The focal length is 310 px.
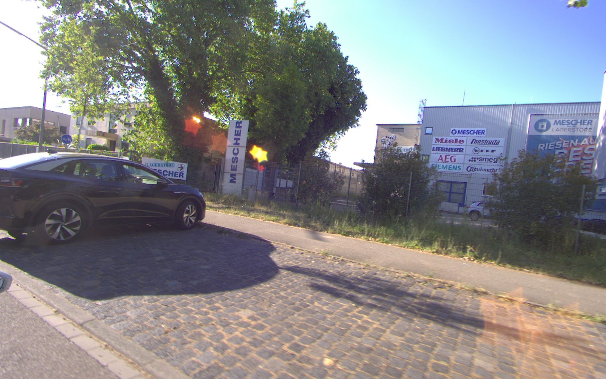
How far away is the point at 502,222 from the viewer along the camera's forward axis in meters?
10.4

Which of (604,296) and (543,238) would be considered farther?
(543,238)

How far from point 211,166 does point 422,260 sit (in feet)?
85.8

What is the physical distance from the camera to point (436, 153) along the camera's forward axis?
122ft

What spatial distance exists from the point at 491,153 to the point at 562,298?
1334 inches

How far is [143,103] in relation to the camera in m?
29.6

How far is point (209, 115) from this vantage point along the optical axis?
27616 mm

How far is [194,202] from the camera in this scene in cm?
837

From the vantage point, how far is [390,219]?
12.1 m

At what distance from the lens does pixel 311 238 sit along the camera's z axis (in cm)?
839

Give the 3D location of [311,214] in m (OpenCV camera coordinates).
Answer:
(0.27, 0.60, 11.43)

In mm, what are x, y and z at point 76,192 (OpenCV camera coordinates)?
(-4176, -102, 5702)

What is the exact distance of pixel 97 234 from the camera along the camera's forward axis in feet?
22.0

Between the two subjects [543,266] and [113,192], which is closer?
[113,192]

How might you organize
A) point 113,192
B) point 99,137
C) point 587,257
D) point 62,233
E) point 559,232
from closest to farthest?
point 62,233 → point 113,192 → point 587,257 → point 559,232 → point 99,137

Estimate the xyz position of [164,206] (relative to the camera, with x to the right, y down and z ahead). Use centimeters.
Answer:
(-329, 19, 734)

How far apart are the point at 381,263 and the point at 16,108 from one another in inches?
2414

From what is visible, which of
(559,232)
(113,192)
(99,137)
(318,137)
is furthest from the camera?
(318,137)

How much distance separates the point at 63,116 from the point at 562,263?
59.7m

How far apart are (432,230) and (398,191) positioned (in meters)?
3.14

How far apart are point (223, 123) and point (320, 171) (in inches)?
712

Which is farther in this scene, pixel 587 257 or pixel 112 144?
pixel 112 144

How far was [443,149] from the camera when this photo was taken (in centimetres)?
3686
